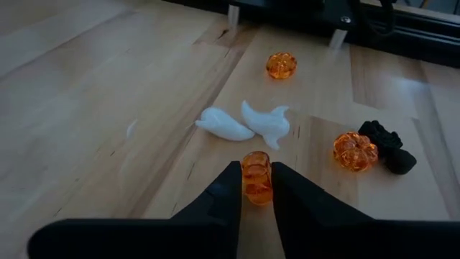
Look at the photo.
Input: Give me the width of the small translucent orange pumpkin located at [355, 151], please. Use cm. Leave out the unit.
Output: 2.2
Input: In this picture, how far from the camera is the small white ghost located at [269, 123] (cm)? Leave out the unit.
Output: 13.9
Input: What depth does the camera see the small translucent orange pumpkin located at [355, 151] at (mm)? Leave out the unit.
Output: 124
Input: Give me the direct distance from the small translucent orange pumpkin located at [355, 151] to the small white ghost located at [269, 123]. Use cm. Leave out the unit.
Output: 4.9
